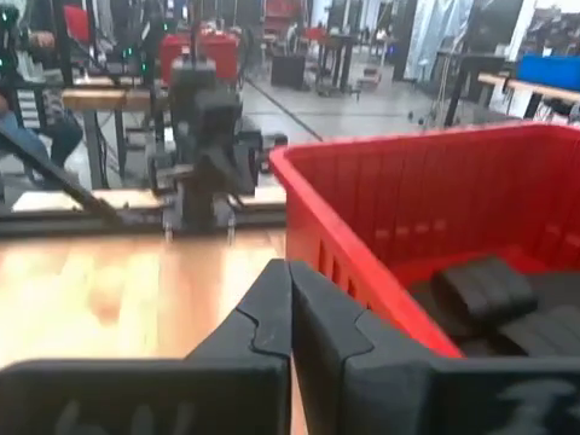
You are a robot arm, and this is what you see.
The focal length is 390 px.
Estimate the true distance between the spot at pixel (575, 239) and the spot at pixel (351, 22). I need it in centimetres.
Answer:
576.7 centimetres
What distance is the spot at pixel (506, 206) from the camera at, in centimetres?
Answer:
64.3 centimetres
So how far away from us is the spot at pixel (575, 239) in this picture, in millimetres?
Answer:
567 millimetres
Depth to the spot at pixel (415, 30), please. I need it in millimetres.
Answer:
5479 millimetres
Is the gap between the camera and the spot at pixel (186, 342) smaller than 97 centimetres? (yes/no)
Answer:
Yes
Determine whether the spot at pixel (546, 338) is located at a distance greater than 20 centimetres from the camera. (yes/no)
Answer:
Yes
